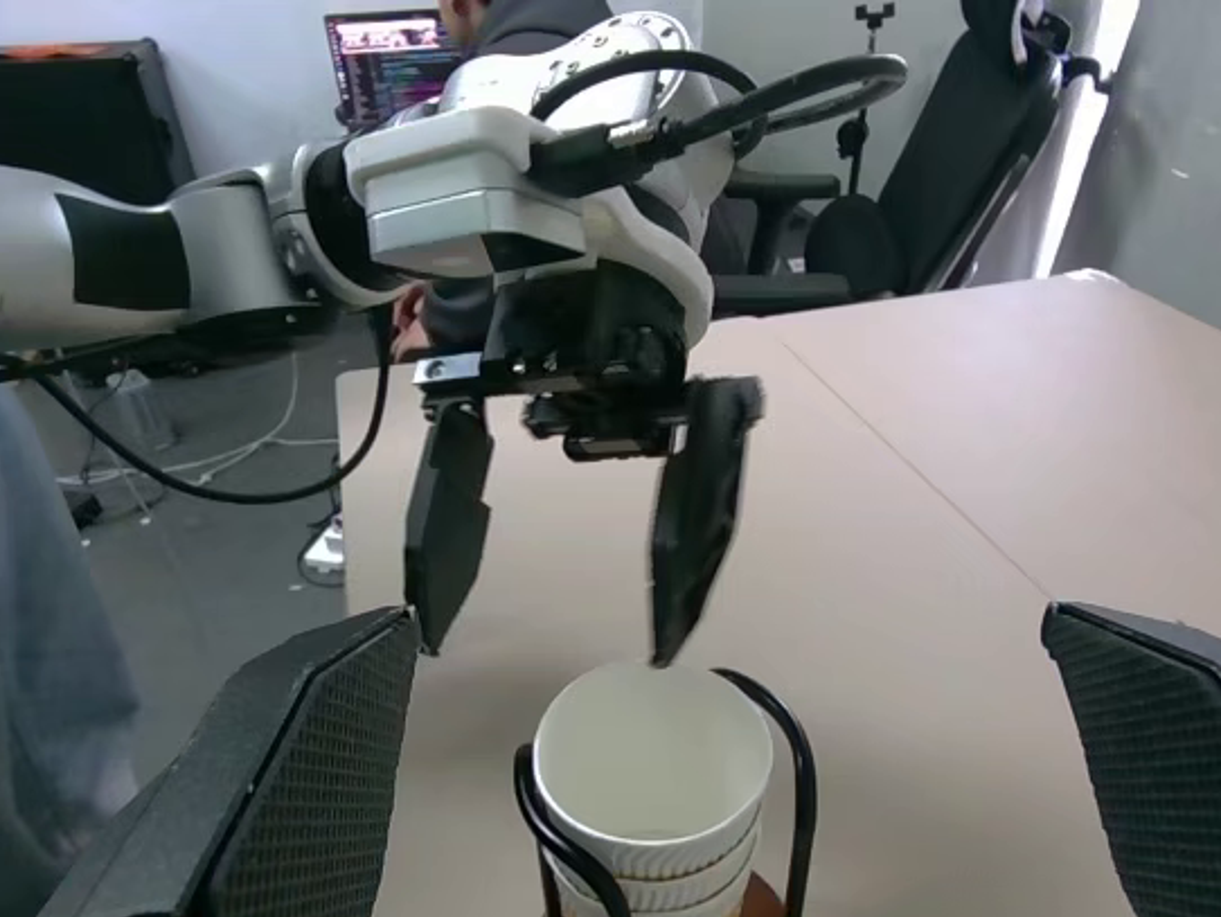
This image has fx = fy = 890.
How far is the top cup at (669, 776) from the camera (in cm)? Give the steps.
True size ≈ 6.7 cm
Edge pixels: (566, 690), (742, 838)
Size in the image = √((742 − 566)² + (838 − 690)²) = 230 px
Depth = focal length × true size / size in the image = 890 × 6.7 / 230 = 25.9 cm
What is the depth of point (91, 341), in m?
0.326
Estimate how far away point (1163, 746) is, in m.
0.081
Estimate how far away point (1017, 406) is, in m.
0.686
